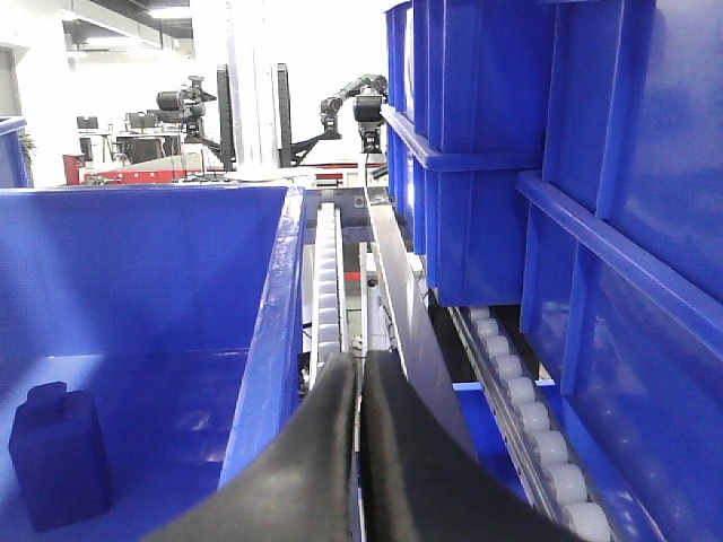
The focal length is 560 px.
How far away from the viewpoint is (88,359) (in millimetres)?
550

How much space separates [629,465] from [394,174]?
2.061 ft

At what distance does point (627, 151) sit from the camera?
0.37m

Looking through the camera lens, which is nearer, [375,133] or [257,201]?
[257,201]

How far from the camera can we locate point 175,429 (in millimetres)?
456

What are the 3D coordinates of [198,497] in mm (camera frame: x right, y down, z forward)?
(-112, 170, 390)

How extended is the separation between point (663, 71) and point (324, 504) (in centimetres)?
35.0

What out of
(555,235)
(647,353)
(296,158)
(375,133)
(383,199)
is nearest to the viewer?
(647,353)

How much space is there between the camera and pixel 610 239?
36.9 centimetres

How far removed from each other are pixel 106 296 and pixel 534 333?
41.5 centimetres

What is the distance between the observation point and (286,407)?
23.7 cm

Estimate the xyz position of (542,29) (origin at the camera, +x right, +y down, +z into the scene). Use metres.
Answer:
(0.168, -0.205, 0.517)

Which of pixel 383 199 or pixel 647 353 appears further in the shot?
pixel 383 199

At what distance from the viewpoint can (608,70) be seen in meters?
0.40

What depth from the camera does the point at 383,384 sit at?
10.0 centimetres

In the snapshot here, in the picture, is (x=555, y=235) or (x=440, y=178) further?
(x=440, y=178)

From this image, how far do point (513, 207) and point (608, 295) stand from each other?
188mm

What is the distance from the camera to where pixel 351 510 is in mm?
62

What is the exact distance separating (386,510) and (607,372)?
1.298 feet

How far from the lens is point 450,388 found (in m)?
0.46

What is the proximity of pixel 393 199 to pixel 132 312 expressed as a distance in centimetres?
54.3

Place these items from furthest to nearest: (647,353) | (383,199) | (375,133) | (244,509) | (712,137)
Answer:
(375,133) > (383,199) > (647,353) > (712,137) > (244,509)

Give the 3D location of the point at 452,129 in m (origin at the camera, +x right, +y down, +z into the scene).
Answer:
(0.091, -0.123, 0.554)
